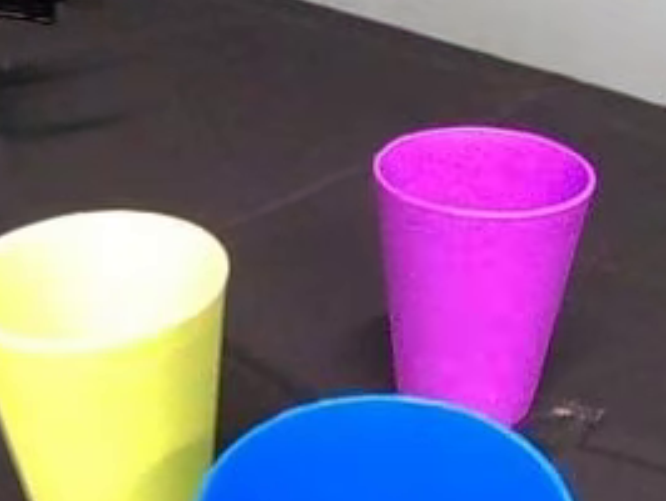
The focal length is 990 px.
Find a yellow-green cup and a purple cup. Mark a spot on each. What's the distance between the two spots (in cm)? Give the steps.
Yellow-green cup: at (86, 311), depth ≈ 26.4 cm
Purple cup: at (454, 341), depth ≈ 28.6 cm
Offset in the image plane ≈ 10.1 cm
Depth offset = 28.6 - 26.4 = 2.2 cm
Distance = √(offset in the image plane² + depth offset²) = √(10.1² + 2.2²) = 10.3 cm
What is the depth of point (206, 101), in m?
0.569
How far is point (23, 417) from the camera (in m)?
0.220
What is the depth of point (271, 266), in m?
0.402
